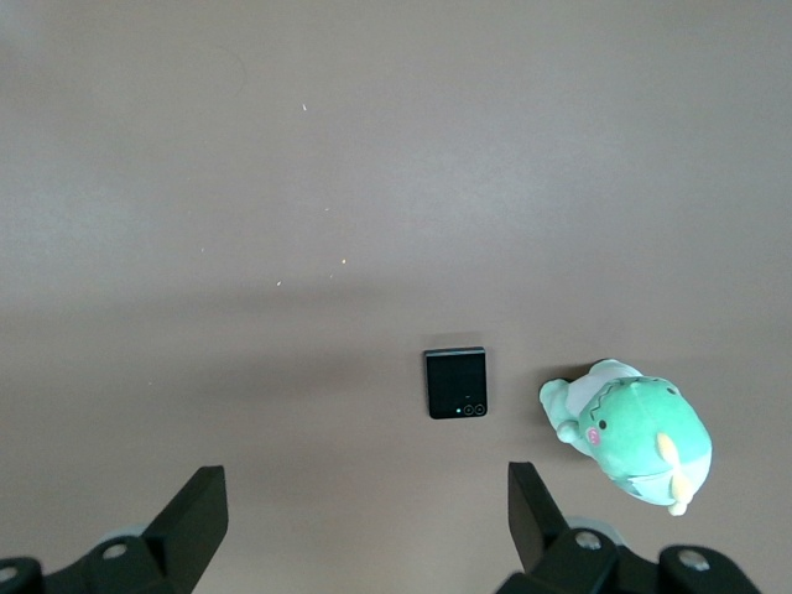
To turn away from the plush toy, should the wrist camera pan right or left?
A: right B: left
B
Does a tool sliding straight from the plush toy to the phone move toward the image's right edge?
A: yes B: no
B
